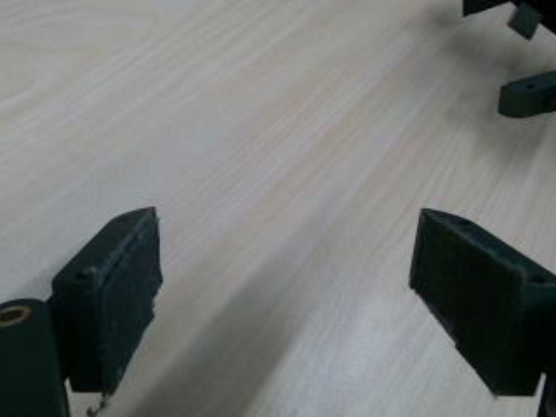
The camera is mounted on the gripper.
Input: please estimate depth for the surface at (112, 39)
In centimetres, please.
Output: 16.5 centimetres
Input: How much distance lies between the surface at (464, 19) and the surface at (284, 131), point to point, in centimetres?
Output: 20.5 centimetres
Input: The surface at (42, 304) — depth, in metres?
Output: 0.064 metres
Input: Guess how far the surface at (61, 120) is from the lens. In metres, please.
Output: 0.138 metres
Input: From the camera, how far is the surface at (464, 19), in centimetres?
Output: 28.7 centimetres
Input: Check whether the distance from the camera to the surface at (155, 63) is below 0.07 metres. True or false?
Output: False
